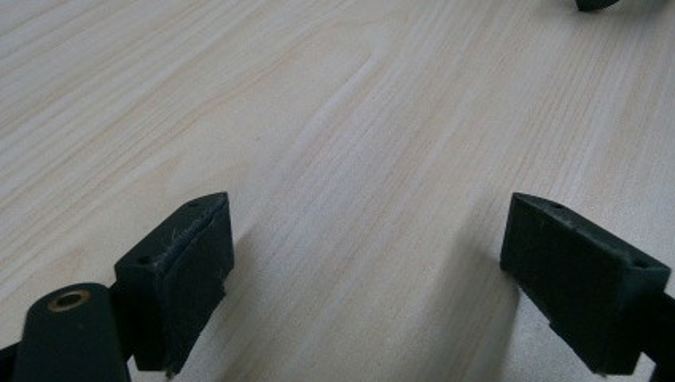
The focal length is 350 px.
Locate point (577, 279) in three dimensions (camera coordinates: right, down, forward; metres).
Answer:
(0.048, 0.018, 0.068)

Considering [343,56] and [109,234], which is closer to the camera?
[109,234]

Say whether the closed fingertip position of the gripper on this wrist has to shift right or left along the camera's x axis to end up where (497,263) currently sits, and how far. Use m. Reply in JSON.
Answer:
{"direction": "right", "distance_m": 0.039}

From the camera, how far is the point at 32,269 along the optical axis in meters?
0.102

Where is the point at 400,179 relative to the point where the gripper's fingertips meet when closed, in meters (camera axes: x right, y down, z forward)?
(0.012, -0.012, 0.003)

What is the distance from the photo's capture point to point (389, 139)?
124mm

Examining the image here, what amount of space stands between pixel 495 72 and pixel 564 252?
93 mm

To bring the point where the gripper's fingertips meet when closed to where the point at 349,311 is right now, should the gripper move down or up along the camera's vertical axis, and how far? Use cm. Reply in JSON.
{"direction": "down", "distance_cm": 2.6}

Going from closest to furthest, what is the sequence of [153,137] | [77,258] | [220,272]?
[220,272], [77,258], [153,137]

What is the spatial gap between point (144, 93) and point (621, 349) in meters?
0.161

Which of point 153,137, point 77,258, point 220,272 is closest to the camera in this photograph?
point 220,272

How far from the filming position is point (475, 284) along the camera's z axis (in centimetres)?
10.1

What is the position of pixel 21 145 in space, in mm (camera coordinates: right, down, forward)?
(-113, -16, 123)

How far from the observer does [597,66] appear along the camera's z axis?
142mm

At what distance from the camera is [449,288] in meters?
0.100

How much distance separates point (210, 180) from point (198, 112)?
0.102 ft

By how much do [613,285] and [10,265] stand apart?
153 millimetres

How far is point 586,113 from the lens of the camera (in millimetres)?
130

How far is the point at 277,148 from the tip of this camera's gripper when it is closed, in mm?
39

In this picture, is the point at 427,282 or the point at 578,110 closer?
the point at 427,282

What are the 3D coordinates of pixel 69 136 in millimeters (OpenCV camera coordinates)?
(-98, -20, 125)

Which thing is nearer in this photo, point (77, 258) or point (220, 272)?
point (220, 272)

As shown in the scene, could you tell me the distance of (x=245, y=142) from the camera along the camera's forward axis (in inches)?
4.86

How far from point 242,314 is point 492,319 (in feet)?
0.231

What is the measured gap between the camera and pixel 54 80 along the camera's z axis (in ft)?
0.452

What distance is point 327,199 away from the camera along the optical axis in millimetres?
113

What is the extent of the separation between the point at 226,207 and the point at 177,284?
0.025m
